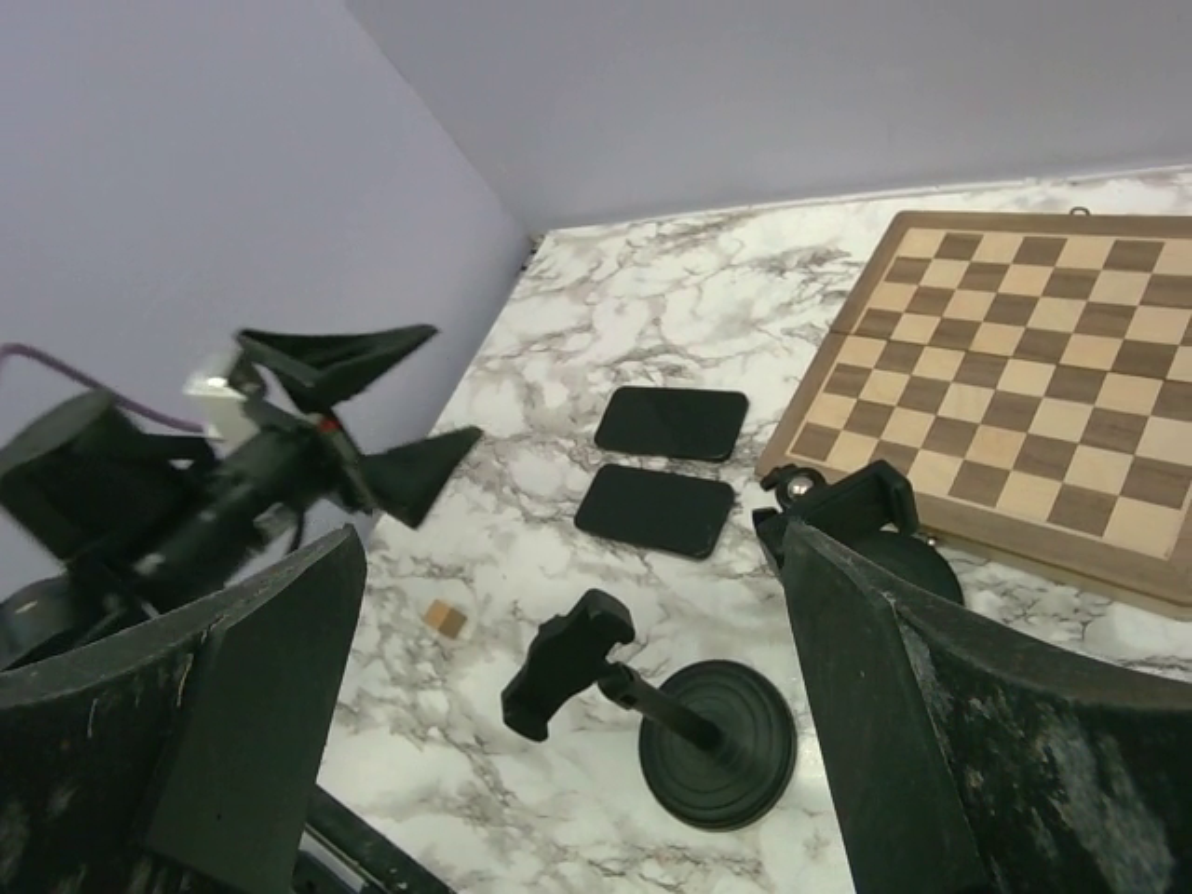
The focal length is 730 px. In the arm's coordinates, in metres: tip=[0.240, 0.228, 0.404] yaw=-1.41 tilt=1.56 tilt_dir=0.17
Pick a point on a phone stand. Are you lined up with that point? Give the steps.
Phone stand: pixel (717, 749)
Where the gripper would land if lowered straight down: (919, 859)
Error right in the image ≈ -0.111 m
Error up in the image ≈ 0.077 m
Image right, in the arm's axes = (cos(yaw), sin(yaw)) = (cos(-1.41), sin(-1.41)) = (0.160, -0.987)
Image up, in the arm's axes = (-sin(yaw), cos(yaw)) = (0.987, 0.160)
Move = error right × image right + error up × image up = -0.111 × (0.160, -0.987) + 0.077 × (0.987, 0.160) = (0.058, 0.122) m
Target = tip + move = (0.240, 0.228) + (0.058, 0.122) = (0.298, 0.350) m
Length of the move = √(0.058² + 0.122²) = 0.135 m
Lined up (within 0.02 m)? 0.135 ≥ 0.02, so no
